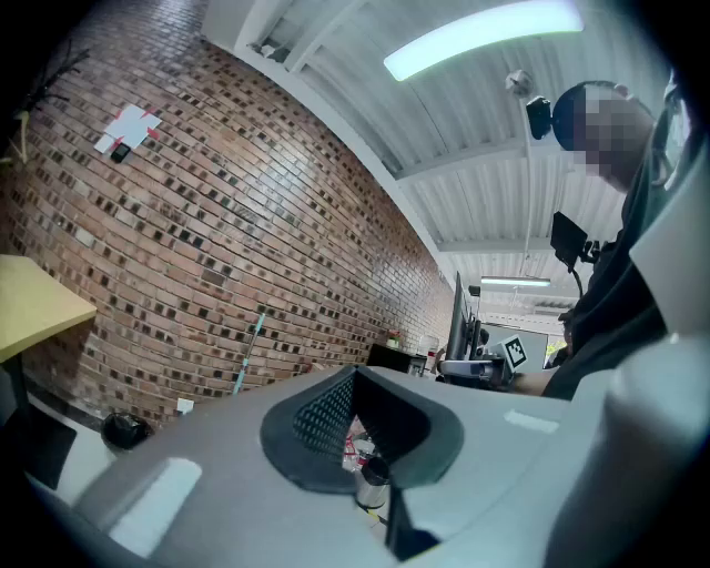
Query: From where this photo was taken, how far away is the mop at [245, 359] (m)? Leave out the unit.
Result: 0.752
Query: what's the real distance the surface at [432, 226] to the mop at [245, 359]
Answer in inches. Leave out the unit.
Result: 111.9
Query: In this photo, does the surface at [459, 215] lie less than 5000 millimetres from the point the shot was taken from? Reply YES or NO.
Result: YES
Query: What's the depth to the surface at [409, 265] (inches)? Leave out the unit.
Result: 76.6
